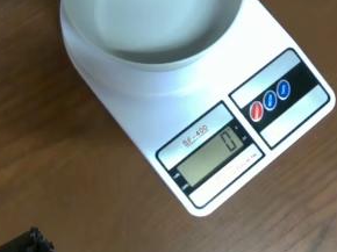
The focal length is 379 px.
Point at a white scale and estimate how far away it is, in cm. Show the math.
Pixel: (274, 49)
Edge pixels: (120, 123), (266, 9)
Size in the image = sqrt((266 - 120)^2 + (123 - 9)^2) = 185 px
Physical size: about 15.2 cm
Depth = focal length * physical size / size in the image = 379 * 15.2 / 185 = 31.1 cm
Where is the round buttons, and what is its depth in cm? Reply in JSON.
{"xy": [270, 99], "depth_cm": 30.3}
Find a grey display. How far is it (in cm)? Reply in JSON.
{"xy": [212, 158], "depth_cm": 29.1}
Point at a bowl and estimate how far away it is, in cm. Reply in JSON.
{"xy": [150, 1], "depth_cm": 28.7}
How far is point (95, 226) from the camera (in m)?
0.292
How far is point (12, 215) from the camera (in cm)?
28.9
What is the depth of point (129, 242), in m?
0.291
